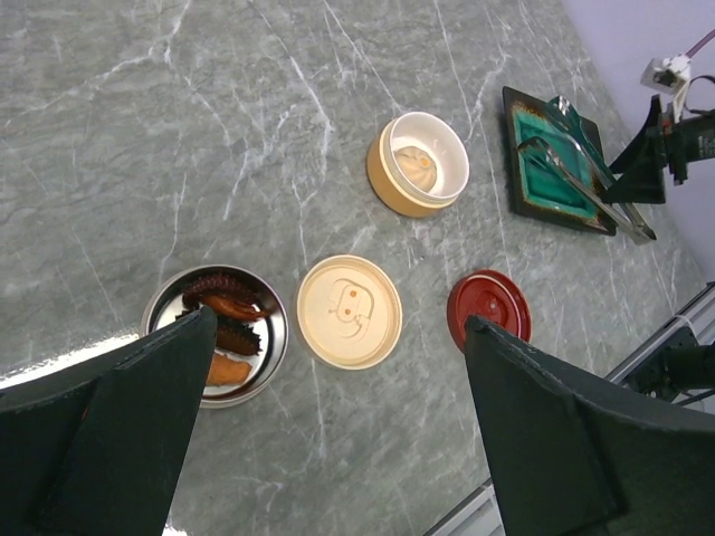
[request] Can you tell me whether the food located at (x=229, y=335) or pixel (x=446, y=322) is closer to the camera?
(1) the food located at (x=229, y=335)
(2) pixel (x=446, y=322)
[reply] (1)
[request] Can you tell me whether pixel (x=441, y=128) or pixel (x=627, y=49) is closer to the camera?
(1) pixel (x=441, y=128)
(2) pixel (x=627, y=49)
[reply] (1)
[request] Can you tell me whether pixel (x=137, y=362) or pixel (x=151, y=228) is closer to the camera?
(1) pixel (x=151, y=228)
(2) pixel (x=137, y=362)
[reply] (2)
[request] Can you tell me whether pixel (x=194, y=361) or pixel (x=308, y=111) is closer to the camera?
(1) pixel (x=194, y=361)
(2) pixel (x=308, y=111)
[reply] (1)
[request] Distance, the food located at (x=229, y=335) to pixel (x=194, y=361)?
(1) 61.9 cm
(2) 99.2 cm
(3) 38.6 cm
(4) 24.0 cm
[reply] (4)
